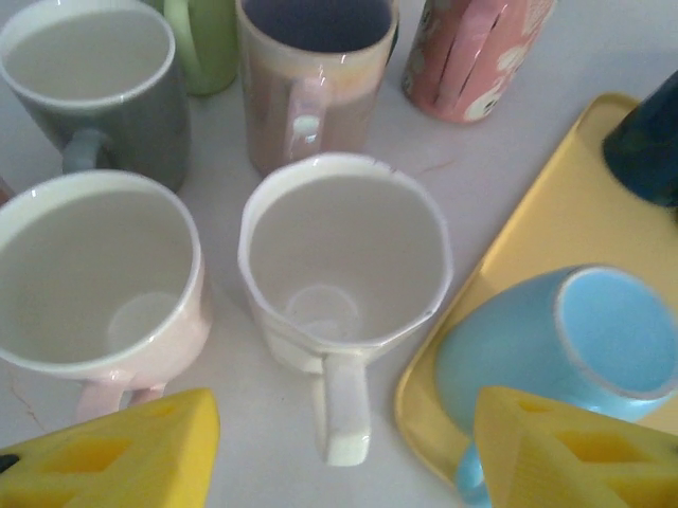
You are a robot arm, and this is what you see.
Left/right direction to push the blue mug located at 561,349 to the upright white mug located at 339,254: left.
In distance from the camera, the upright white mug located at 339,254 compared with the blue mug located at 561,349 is farther.
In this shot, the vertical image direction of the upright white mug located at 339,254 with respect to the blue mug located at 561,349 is up.
